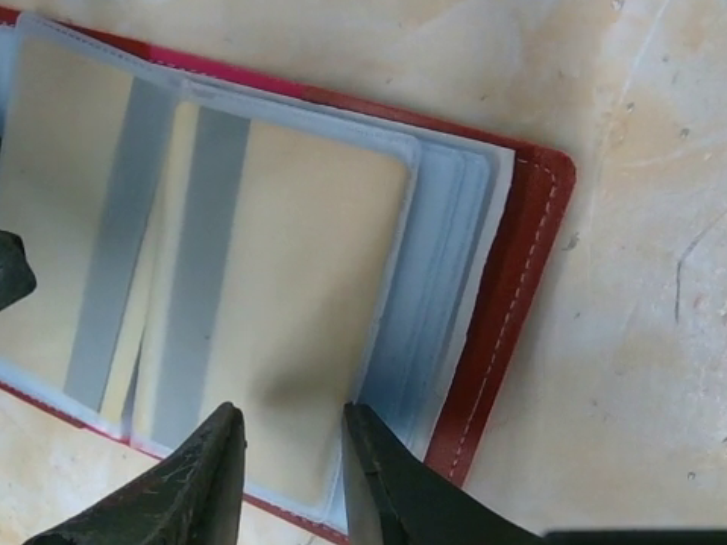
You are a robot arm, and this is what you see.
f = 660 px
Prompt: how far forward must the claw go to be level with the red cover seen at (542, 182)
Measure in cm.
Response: 2.5 cm

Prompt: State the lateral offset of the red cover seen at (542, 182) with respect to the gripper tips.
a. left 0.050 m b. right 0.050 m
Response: b.

